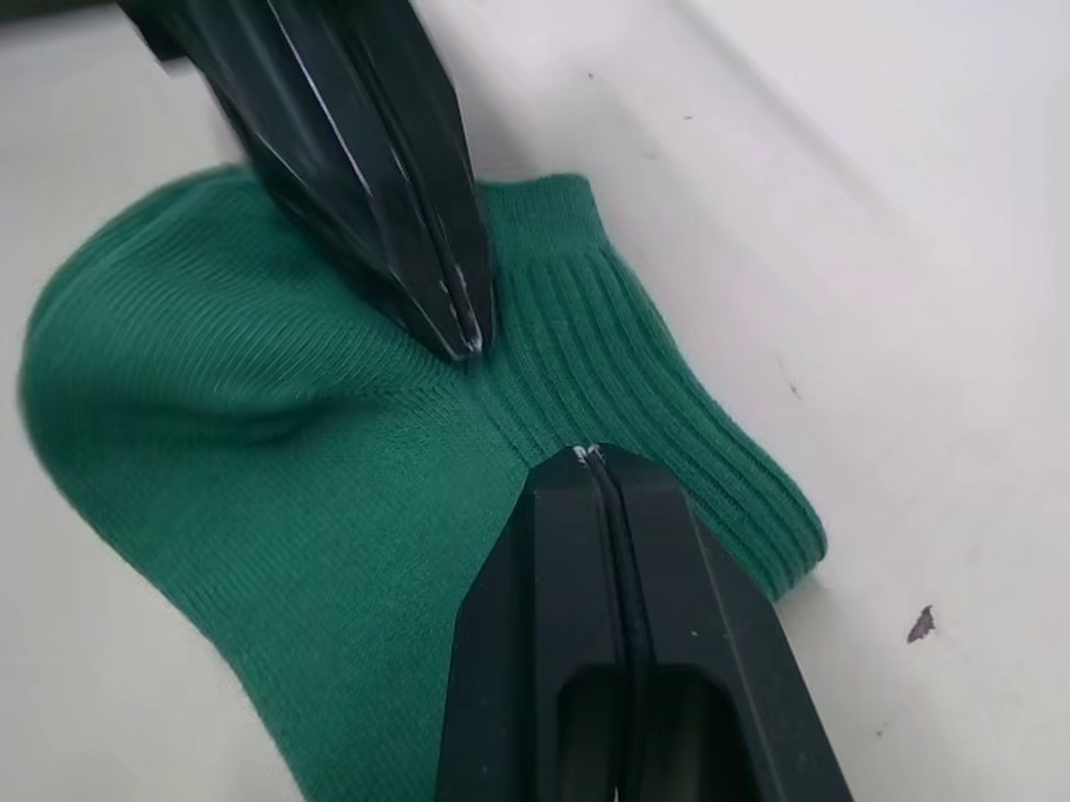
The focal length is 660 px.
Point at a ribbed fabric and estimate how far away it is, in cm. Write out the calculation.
Location: (306, 477)
Endpoints: (169, 599), (632, 278)
Apparent size = sqrt((632 - 169)^2 + (599 - 278)^2) = 563 px
Physical size: about 9.1 cm
Depth = focal length * physical size / apparent size = 660 * 9.1 / 563 = 10.7 cm
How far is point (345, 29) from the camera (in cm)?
9.7
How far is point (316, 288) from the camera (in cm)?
10.7
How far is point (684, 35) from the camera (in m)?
0.18
